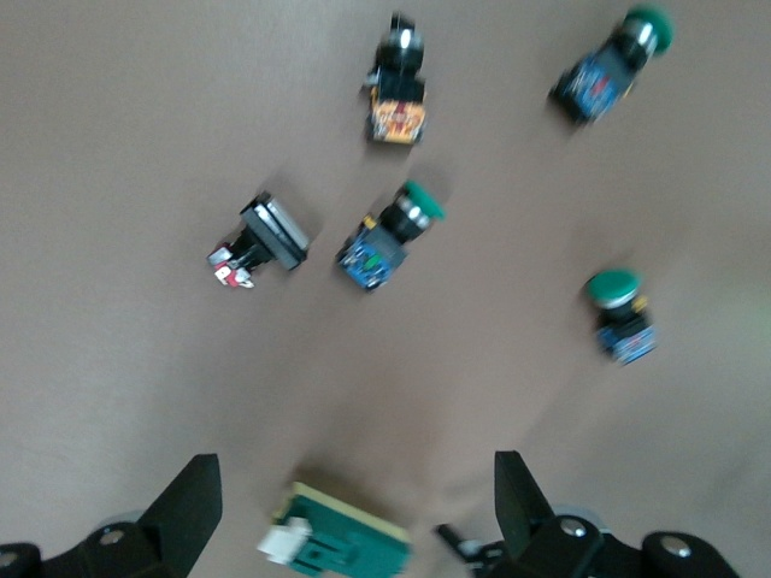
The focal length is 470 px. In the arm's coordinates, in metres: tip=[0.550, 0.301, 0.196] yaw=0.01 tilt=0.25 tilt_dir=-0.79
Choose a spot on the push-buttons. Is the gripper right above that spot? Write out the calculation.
Push-buttons: at (388, 235)
Where the gripper would land: (323, 295)
Offset right in the picture ≈ 0.044 m
Offset up in the picture ≈ 0.049 m
Picture right, in the arm's axes = (cos(yaw), sin(yaw)) = (cos(0.01), sin(0.01)) = (1.000, 0.010)
Picture up, in the arm's axes = (-sin(yaw), cos(yaw)) = (-0.010, 1.000)
Move = offset right * picture right + offset up * picture up = 0.044 * (1.000, 0.010) + 0.049 * (-0.010, 1.000) = (0.044, 0.049) m
New position = tip + move = (0.550, 0.301) + (0.044, 0.049) = (0.594, 0.350) m
Distance to move = sqrt(0.044^2 + 0.049^2) = 0.066 m
Lined up (within 0.02 m)? 0.066 >= 0.02, so no
